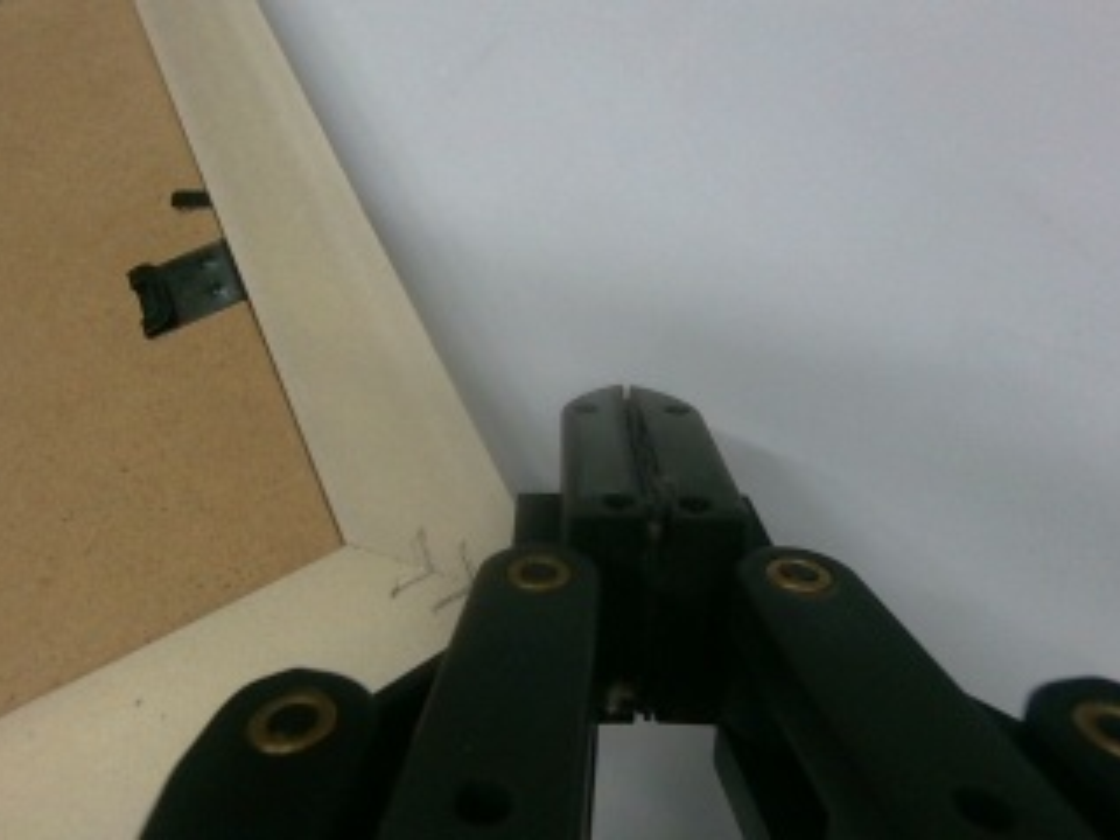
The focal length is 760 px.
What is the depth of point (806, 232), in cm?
14.6
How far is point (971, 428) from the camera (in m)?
0.127
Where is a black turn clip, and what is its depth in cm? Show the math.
Pixel: (183, 288)
Edge pixels: (142, 303), (235, 272)
Apparent span = √((235 − 142)² + (303 − 272)²) = 98 px
Real span ≈ 1.9 cm
Depth = focal length × real span ÷ apparent span = 760 × 1.9 ÷ 98 = 14.7 cm
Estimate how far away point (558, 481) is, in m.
0.109
